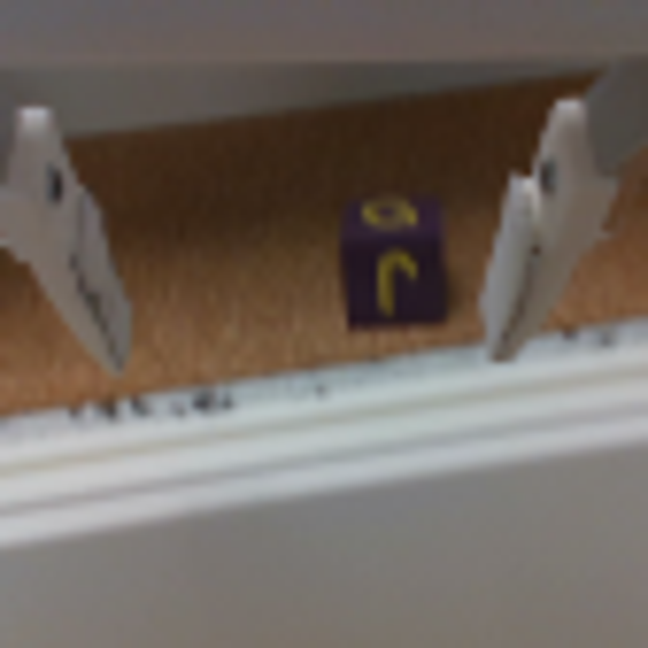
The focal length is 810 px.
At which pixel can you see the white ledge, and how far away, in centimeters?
(312, 459), 24.8 centimeters

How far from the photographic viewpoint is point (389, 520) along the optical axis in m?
0.233

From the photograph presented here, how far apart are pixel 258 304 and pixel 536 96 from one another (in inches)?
11.68

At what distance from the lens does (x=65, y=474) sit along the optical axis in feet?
0.823

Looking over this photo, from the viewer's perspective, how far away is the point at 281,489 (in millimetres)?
240

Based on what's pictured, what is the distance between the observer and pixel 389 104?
534mm

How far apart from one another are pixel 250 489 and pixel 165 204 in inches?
8.40

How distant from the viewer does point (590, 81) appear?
0.523 metres

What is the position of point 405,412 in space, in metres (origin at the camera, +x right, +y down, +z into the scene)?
(0.024, 0.028, 0.263)

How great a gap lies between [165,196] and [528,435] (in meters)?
0.248

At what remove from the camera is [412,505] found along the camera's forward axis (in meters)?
0.235

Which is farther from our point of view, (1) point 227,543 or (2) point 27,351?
(2) point 27,351

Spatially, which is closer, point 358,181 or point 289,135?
point 358,181

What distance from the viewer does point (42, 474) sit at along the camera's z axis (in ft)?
0.827

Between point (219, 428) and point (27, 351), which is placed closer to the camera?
point (219, 428)

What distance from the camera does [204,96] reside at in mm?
517

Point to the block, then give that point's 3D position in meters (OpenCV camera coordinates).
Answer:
[389,266], at (0.019, -0.020, 0.267)

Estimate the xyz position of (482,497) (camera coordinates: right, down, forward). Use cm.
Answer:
(4.4, 5.0, 23.6)

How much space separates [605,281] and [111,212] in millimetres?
240
